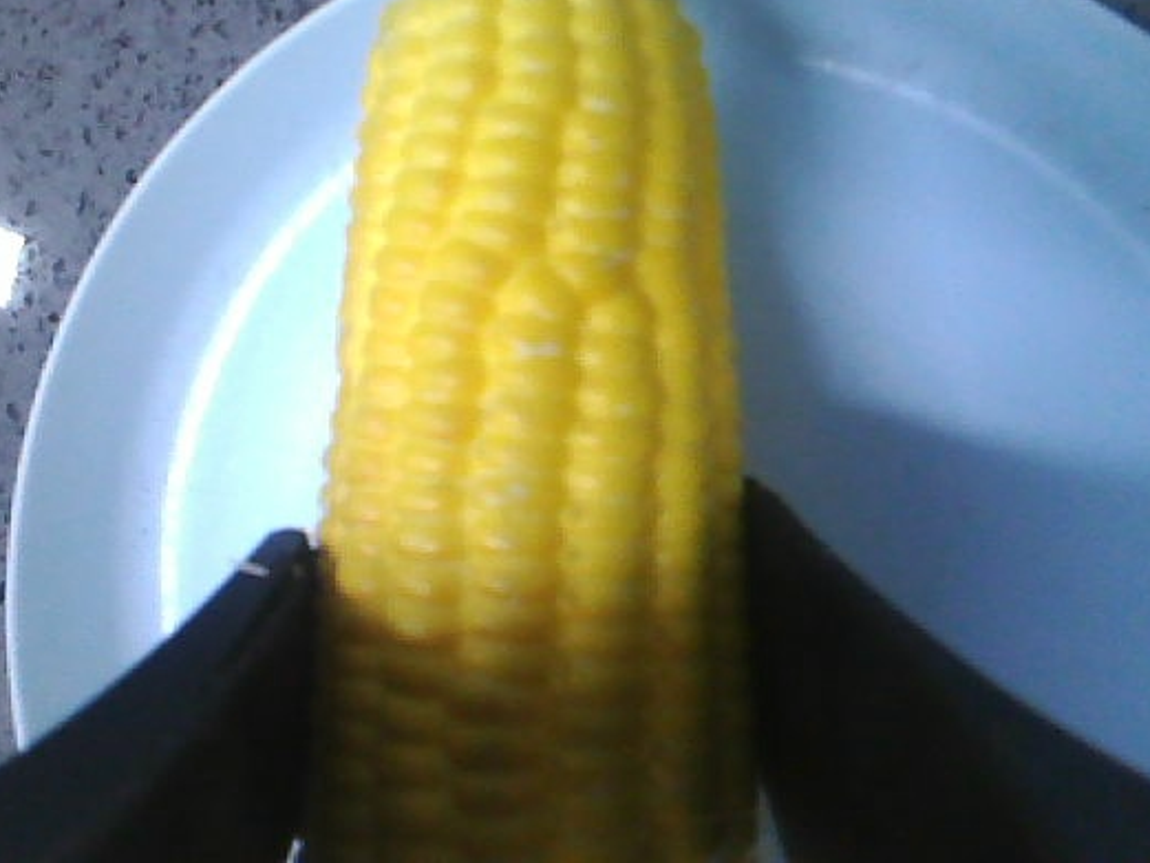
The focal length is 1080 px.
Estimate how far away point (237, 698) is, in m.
0.09
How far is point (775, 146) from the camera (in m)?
0.15
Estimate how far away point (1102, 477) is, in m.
0.13
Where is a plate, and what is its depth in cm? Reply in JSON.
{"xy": [978, 168], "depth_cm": 13.8}
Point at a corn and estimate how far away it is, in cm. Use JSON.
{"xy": [533, 696], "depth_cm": 9.7}
